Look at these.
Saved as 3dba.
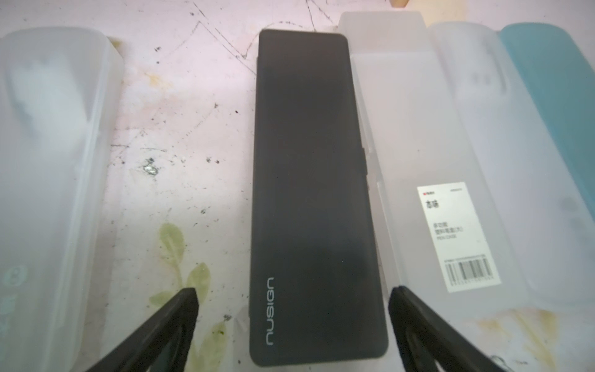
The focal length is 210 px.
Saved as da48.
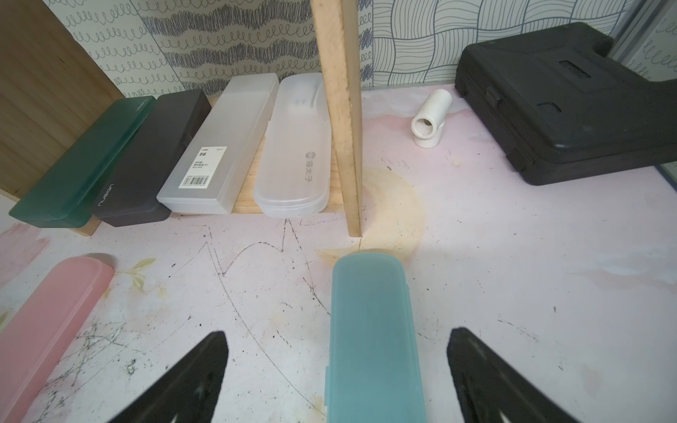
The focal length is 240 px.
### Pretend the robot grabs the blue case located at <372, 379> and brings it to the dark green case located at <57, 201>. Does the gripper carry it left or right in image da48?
left

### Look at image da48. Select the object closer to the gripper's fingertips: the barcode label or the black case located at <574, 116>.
the barcode label

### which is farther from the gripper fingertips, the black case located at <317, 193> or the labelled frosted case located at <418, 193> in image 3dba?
the labelled frosted case

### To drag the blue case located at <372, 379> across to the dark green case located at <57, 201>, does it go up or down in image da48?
up

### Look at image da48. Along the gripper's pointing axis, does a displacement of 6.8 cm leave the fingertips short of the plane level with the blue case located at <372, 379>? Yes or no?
no

